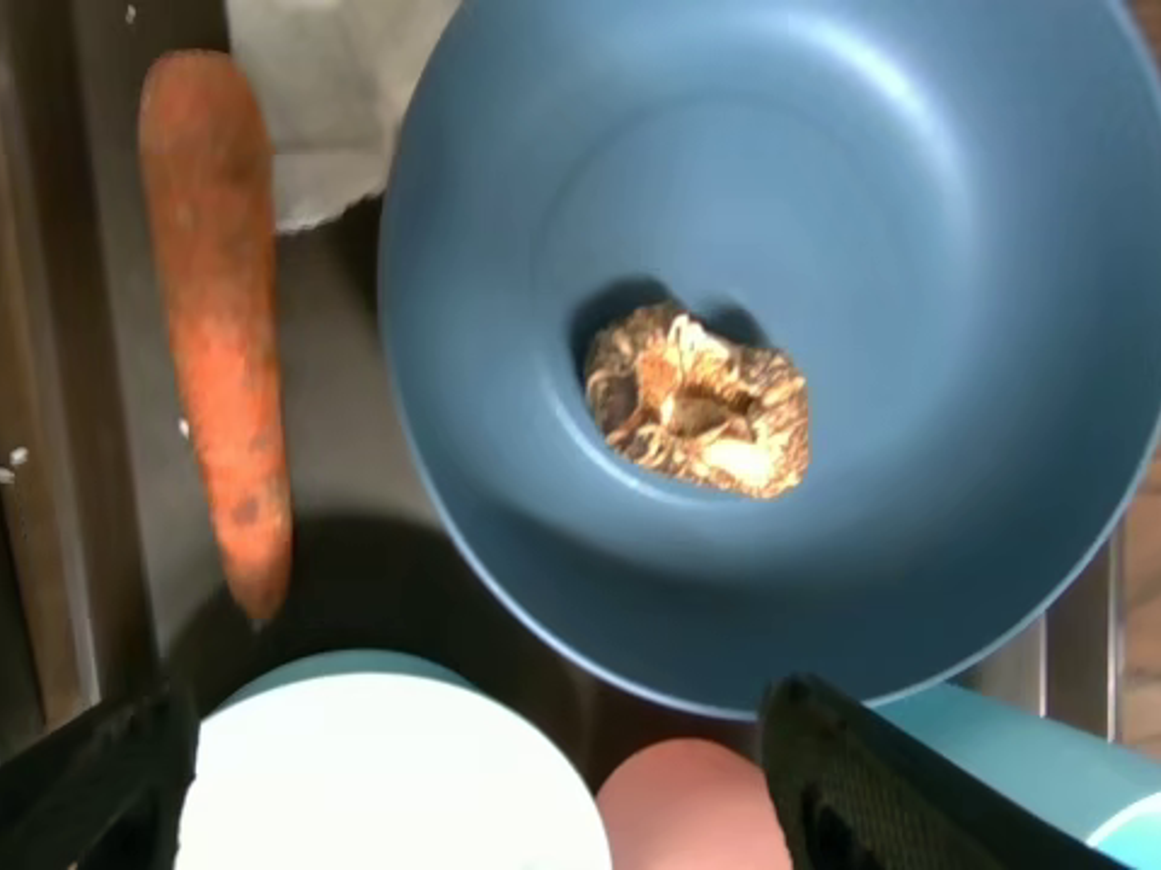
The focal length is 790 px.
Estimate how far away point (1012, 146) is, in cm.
21.0
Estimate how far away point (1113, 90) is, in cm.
19.2
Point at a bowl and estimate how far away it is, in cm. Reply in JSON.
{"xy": [879, 177], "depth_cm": 22.6}
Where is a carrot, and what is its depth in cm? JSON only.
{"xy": [201, 122], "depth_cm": 16.8}
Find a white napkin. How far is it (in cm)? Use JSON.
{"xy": [330, 56], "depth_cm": 19.7}
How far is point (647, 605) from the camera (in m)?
0.210
